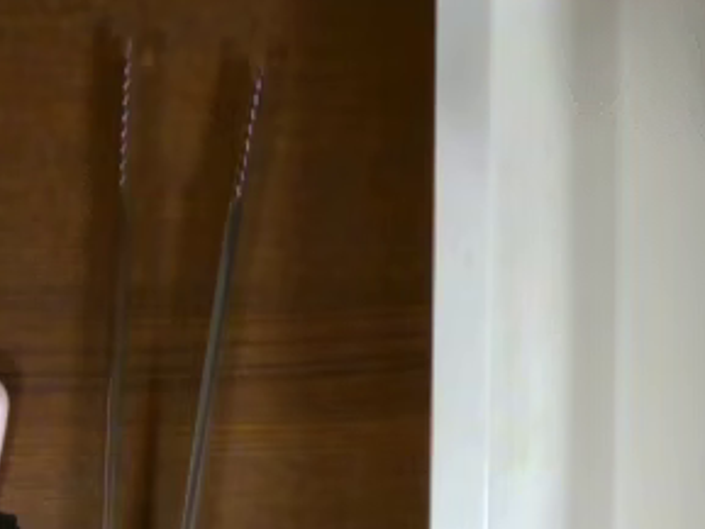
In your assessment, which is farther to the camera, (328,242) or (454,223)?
(328,242)

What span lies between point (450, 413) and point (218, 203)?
0.341 ft

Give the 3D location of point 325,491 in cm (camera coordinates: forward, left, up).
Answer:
(26.5, 0.8, -7.6)

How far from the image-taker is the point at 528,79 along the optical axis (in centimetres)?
27.7

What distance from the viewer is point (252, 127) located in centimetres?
26.6

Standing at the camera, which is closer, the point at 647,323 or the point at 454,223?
the point at 454,223

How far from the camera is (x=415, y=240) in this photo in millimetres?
271

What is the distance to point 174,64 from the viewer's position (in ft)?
0.87

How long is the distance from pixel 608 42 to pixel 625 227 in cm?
6.7

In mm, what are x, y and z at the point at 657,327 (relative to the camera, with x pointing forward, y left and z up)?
(261, -103, -22)

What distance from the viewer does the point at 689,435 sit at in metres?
0.24

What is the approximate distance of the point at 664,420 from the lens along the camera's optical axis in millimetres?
256

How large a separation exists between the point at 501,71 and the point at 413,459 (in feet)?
0.45

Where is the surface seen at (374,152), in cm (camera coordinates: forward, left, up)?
(27.1, -0.8, 3.8)

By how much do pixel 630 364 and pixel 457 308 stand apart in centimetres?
8.9

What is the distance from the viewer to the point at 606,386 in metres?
0.28

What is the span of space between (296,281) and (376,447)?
0.06 meters

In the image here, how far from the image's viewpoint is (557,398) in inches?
10.82

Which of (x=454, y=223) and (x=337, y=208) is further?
(x=337, y=208)

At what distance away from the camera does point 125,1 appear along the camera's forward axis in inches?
10.34

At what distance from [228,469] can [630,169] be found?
0.564 ft
